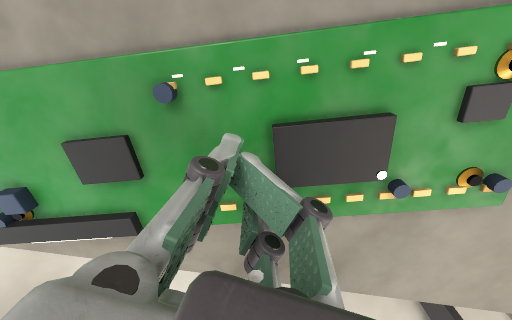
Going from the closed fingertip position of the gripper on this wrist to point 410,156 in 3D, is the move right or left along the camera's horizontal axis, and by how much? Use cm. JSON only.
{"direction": "right", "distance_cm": 13.8}

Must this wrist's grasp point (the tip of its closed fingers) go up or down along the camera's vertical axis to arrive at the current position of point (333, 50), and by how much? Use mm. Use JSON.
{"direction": "up", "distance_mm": 92}

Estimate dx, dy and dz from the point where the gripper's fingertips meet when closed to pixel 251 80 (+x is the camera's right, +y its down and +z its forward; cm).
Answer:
(0.6, -7.5, 1.9)

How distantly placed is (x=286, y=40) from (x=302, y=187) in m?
0.12

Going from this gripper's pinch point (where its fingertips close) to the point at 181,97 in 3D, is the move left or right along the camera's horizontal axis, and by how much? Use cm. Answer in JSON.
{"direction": "left", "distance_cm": 4.7}

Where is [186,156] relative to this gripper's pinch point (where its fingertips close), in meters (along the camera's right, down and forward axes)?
(-0.050, -0.021, 0.046)

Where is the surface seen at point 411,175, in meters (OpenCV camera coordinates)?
(0.135, 0.013, 0.183)

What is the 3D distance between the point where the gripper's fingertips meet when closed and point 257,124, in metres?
0.06

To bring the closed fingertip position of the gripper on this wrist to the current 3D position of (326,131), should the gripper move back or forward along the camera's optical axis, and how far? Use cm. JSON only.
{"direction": "forward", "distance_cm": 2.3}

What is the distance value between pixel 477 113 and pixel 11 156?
14.89 inches

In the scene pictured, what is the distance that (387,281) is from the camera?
0.26 m

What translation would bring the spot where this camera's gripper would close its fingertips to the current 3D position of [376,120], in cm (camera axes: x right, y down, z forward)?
(9.7, -4.6, 1.9)

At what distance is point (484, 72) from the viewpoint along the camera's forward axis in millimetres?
147

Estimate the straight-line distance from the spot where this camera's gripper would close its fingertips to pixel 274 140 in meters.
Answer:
0.05

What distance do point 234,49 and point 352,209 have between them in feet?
0.56

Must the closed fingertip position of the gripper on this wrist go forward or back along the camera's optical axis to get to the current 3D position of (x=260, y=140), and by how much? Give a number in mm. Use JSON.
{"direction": "forward", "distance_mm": 38}

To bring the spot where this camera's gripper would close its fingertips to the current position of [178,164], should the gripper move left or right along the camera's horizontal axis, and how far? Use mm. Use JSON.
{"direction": "left", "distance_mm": 58}

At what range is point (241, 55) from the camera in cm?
14.6

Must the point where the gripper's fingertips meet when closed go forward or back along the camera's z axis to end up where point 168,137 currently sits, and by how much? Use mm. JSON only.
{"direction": "forward", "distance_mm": 39}

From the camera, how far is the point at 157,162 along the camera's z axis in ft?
0.60
